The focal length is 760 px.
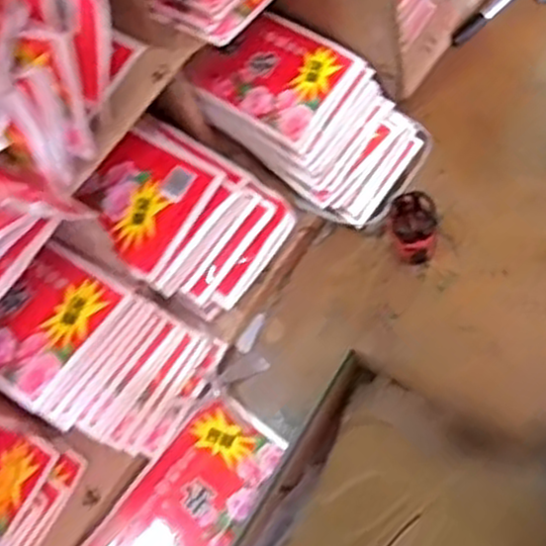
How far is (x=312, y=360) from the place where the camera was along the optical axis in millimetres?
813

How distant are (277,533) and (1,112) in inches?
16.91

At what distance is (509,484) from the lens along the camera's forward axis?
0.658 metres

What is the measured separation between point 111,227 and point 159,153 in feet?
0.270

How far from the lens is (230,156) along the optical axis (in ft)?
2.707

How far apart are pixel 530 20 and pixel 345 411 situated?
52.3cm

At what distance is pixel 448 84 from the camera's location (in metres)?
0.906

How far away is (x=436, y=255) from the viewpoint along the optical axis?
31.97 inches

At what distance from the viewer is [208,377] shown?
79.0 centimetres

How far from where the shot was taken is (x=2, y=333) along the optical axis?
0.749 m

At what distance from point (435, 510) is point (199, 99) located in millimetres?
446

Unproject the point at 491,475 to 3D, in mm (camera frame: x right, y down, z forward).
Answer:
(187, 170, 662)

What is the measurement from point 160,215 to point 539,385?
0.410 metres

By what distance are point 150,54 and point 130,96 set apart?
3.9cm

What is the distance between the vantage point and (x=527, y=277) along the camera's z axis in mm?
793

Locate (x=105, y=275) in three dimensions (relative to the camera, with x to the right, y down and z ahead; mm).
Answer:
(-150, -3, 757)

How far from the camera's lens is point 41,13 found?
1.620ft

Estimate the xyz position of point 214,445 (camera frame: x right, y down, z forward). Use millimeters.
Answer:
(-50, 160, 798)
